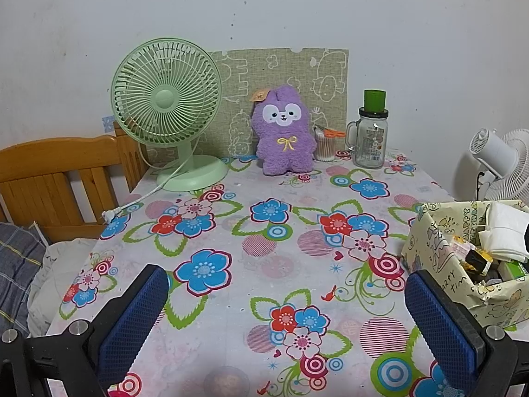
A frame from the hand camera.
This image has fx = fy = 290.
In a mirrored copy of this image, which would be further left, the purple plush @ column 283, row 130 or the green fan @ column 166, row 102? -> the purple plush
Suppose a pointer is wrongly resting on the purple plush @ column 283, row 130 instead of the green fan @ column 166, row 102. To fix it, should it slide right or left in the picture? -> left
